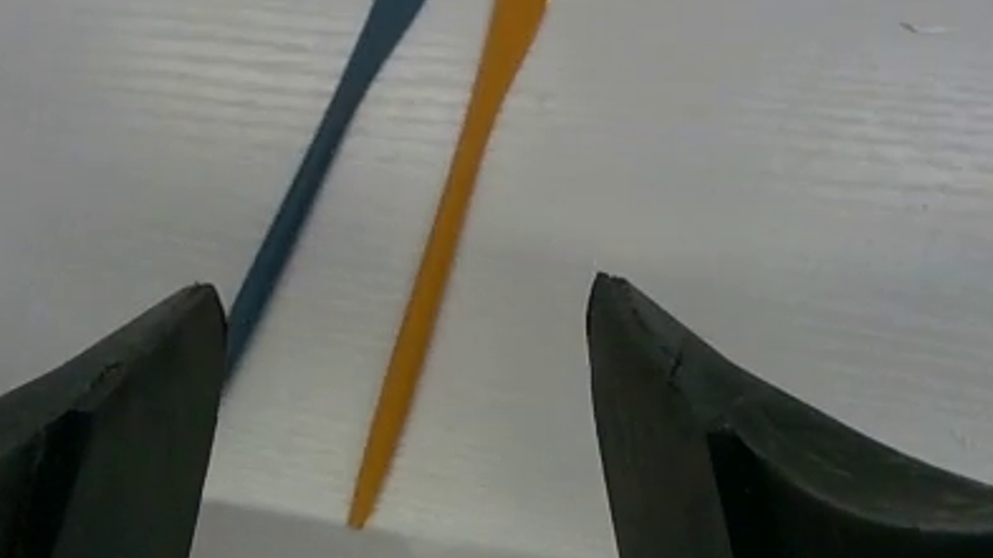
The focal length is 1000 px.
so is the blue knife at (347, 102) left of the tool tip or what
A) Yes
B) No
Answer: A
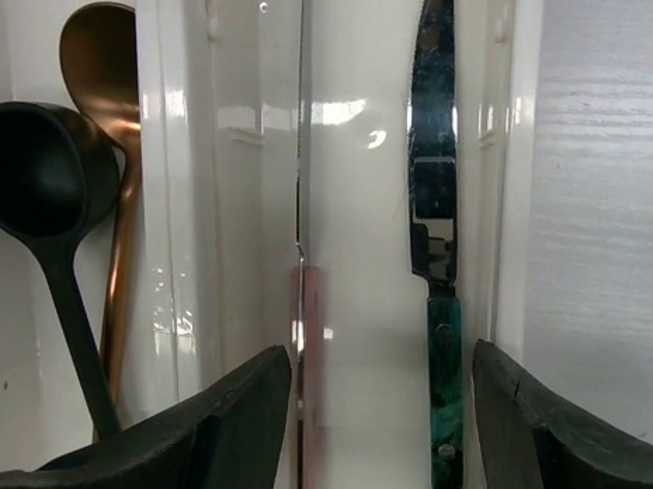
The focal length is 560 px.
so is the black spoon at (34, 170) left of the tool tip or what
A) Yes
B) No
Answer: A
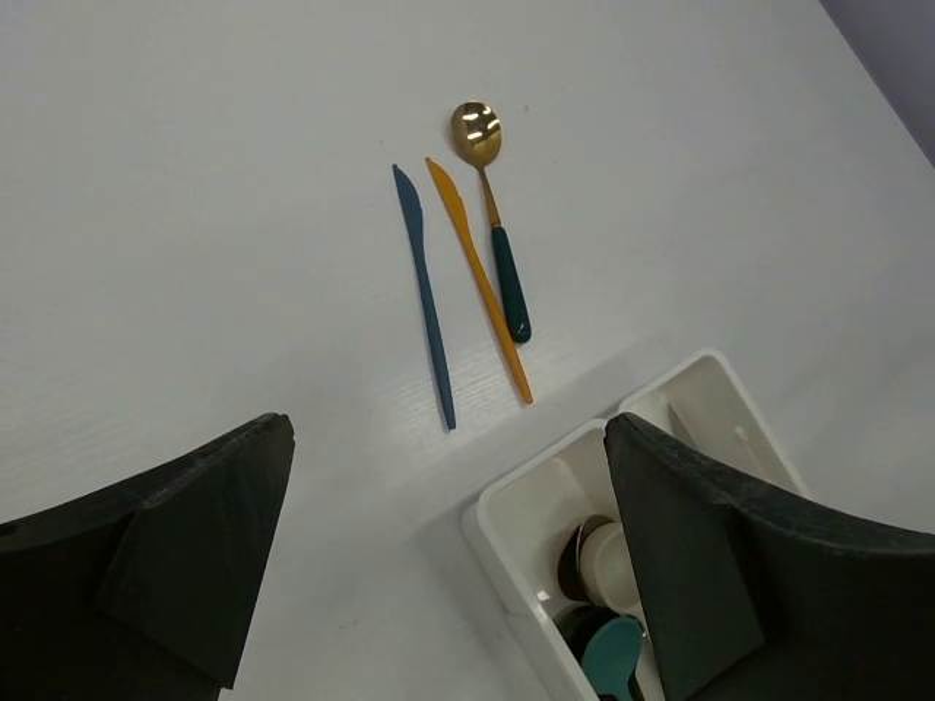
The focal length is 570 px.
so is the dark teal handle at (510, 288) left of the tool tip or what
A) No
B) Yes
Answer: A
